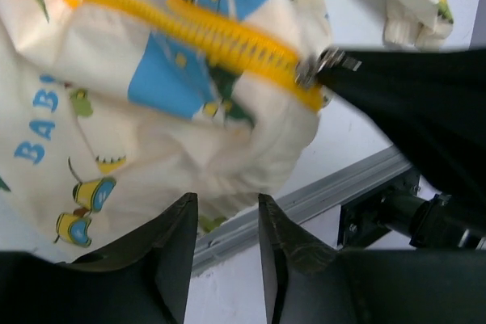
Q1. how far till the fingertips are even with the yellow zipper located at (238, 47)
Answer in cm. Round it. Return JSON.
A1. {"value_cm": 2}

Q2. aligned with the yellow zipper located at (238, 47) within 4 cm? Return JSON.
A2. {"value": false}

